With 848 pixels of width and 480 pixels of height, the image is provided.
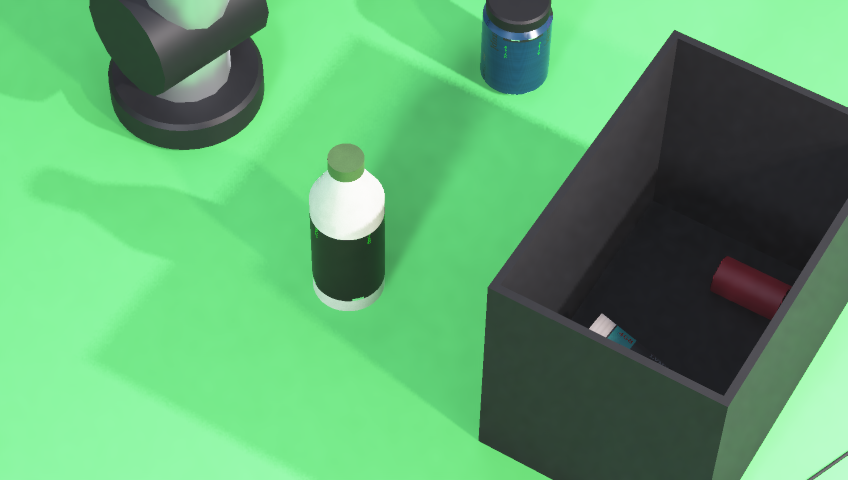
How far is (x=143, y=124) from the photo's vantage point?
80.38 inches

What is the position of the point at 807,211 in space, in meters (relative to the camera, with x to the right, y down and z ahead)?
(0.322, -0.024, 1.925)

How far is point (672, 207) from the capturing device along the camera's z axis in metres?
2.022

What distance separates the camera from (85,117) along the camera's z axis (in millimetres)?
2083

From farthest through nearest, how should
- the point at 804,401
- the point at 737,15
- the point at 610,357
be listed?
the point at 737,15 → the point at 804,401 → the point at 610,357

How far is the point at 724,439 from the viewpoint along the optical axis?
1700mm

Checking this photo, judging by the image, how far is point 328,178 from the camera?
185.5cm

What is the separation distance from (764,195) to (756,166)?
3.4 centimetres

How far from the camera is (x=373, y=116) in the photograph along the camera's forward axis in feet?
6.849

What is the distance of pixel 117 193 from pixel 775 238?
578 millimetres

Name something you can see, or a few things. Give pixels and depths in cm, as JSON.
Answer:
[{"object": "bottle", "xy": [347, 232], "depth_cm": 186.9}]

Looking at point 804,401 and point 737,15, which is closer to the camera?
point 804,401

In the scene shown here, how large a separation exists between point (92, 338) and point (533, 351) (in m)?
0.416

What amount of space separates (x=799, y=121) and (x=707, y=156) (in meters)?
0.117

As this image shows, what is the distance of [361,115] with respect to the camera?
2.088 metres

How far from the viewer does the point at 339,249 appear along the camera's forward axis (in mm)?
1889

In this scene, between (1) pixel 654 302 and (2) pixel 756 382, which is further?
(1) pixel 654 302

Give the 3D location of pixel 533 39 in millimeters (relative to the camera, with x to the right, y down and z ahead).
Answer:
(97, -178, 2040)
